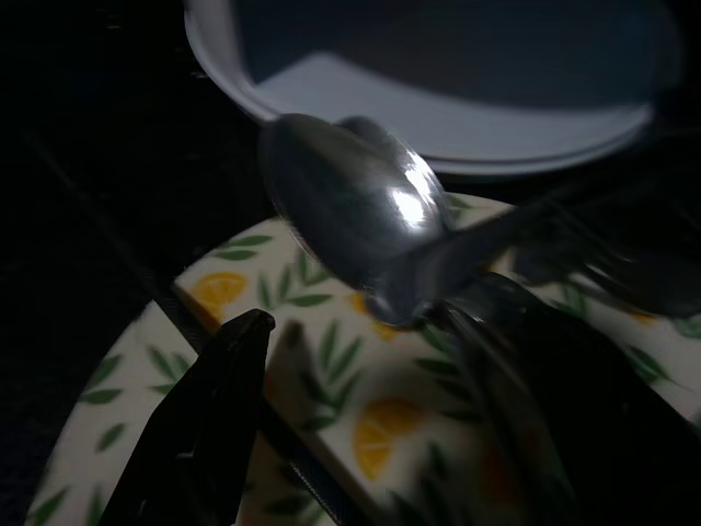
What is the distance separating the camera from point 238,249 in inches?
5.93

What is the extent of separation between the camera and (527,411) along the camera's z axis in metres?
0.088

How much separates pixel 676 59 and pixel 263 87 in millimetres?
174

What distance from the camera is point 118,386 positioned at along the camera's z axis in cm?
12.3

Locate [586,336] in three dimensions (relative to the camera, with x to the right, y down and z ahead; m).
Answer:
(0.044, 0.015, 0.085)

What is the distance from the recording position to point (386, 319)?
123 millimetres

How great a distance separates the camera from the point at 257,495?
10.8 centimetres

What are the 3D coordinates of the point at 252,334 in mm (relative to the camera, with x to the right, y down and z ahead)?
(-23, 17, 100)

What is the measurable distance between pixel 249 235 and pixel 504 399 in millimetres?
98

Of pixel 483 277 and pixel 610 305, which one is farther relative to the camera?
pixel 610 305

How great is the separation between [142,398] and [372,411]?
0.206ft

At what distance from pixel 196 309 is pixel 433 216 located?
0.255 ft

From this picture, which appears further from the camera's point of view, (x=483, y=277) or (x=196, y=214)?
(x=196, y=214)

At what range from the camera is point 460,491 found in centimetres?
11.1

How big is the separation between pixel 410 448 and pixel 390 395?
0.049 ft

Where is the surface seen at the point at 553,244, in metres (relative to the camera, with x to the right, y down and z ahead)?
(0.064, -0.005, 0.143)

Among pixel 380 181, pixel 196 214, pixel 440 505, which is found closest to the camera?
pixel 440 505

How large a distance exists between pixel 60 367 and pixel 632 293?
0.175 meters

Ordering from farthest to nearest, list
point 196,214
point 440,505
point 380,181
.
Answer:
1. point 196,214
2. point 380,181
3. point 440,505

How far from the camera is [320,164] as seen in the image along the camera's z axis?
0.456ft

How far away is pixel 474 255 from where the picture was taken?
125mm

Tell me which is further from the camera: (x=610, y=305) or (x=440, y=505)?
(x=610, y=305)

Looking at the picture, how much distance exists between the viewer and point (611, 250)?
0.465 feet
